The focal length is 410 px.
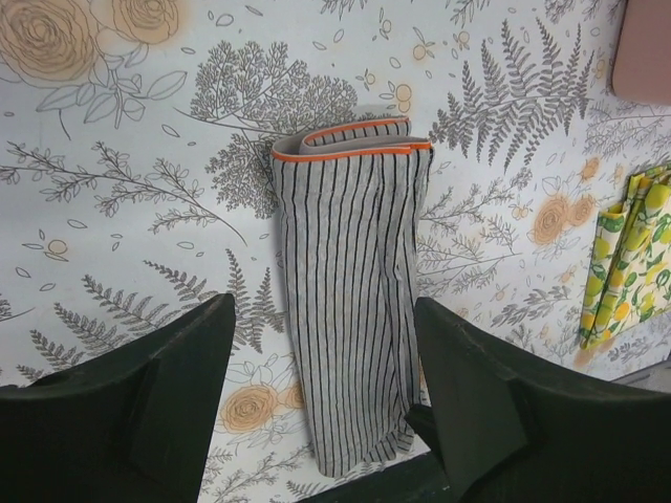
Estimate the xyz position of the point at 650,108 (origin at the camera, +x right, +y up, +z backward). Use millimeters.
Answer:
(284, 129, -356)

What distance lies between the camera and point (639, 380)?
1.926ft

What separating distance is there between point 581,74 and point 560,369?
0.31m

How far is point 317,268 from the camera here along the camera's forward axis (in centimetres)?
24.7

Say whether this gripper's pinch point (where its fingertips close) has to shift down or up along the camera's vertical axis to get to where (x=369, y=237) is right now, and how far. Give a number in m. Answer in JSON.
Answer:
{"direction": "up", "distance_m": 0.029}

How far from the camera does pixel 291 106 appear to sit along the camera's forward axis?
0.713 ft

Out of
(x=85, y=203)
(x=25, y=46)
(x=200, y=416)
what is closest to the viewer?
(x=200, y=416)

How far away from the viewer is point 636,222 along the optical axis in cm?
38.1

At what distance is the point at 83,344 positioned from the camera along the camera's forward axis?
215mm

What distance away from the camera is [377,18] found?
220 millimetres

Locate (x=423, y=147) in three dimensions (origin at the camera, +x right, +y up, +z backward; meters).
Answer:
(0.053, 0.060, -0.228)

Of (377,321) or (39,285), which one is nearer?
(39,285)

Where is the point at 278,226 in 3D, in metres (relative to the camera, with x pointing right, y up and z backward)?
(-0.028, 0.017, -0.240)

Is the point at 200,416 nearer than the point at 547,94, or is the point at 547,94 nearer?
the point at 200,416

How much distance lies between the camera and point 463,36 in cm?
24.7

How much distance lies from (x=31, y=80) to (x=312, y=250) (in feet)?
0.50

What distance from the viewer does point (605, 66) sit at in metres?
0.31

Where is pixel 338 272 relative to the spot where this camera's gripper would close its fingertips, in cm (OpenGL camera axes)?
(0.8, 0.7, -10.4)

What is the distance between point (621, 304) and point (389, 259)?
0.33m

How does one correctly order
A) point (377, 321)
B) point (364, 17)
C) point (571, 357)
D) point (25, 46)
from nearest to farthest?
point (25, 46) → point (364, 17) → point (377, 321) → point (571, 357)

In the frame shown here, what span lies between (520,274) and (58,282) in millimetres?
344

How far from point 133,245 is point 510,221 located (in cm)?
27.4

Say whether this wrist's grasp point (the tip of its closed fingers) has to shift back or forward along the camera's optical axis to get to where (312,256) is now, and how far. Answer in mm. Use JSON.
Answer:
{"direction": "forward", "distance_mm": 93}

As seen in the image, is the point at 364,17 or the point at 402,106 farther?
the point at 402,106

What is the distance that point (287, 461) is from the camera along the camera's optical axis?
0.32m

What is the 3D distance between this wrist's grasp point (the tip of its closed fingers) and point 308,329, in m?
0.12

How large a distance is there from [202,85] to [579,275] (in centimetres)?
38.9
